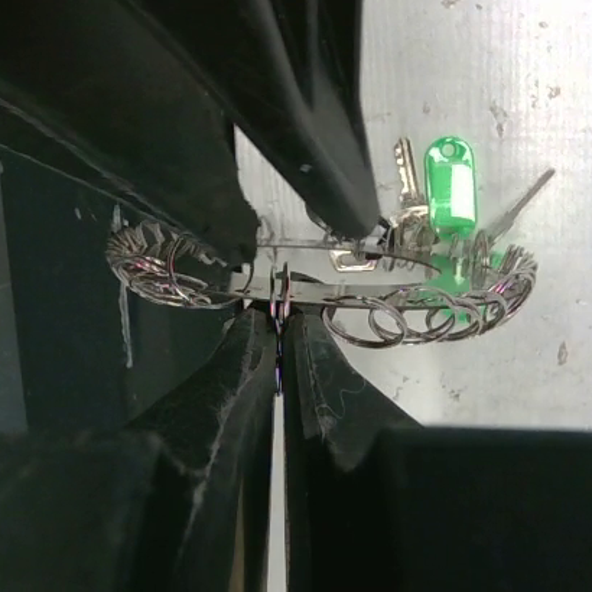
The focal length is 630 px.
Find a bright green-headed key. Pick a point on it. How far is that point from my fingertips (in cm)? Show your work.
Where the fingertips would meet: pixel (278, 321), depth: about 14.9 cm
Bright green-headed key: pixel (451, 155), depth: about 29.3 cm
Forward = object depth - fingertip depth = 29.3 - 14.9 = 14.4 cm
Right of the fingertips: about 7.7 cm
Down from the fingertips: about -6.0 cm
Distance = sqrt(forward^2 + right^2 + down^2) = sqrt(14.4^2 + 7.7^2 + (-6.0)^2) = 17.4 cm
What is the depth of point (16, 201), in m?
0.348
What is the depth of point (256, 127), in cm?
10.5
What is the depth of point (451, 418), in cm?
31.4
